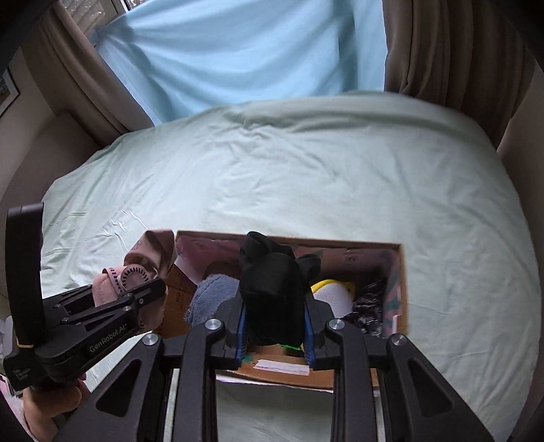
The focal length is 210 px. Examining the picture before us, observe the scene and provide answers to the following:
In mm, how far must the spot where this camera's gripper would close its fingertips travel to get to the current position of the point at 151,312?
144

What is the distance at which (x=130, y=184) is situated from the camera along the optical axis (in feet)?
1.889

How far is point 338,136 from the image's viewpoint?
1.414 ft

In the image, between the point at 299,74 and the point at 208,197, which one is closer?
the point at 208,197

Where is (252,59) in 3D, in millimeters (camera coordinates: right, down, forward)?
(-74, -666, 614)

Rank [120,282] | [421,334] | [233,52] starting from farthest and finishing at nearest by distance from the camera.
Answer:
1. [233,52]
2. [421,334]
3. [120,282]

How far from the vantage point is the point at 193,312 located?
0.220m

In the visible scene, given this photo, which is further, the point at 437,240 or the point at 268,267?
the point at 437,240

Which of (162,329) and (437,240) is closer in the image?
(162,329)

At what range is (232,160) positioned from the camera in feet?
1.571

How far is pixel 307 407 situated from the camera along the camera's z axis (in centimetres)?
20.8

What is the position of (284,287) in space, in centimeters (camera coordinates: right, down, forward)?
(0.6, 2.7, 9.3)

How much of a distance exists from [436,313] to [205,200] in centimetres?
48.7

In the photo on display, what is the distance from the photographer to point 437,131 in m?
0.362

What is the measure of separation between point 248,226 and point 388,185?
0.275 metres

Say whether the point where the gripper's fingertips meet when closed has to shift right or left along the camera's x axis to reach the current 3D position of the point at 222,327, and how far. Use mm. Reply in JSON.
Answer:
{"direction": "left", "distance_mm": 21}

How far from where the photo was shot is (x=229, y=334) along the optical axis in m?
0.075

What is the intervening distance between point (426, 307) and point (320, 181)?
0.959 ft

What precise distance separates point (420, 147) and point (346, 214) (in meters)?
0.268

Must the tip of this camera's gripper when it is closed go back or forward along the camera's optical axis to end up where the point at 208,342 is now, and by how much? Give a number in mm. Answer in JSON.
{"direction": "back", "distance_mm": 61}

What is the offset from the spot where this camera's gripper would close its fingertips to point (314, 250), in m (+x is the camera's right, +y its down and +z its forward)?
(0.050, -0.013, 0.113)

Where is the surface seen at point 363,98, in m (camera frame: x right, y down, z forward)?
(0.244, -0.346, 0.433)

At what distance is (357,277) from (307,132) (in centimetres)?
36.2

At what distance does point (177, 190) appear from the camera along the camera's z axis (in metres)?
0.482

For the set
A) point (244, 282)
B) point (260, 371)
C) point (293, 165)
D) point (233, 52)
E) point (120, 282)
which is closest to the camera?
point (244, 282)

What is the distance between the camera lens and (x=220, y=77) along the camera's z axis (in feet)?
2.272

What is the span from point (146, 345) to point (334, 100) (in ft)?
1.915
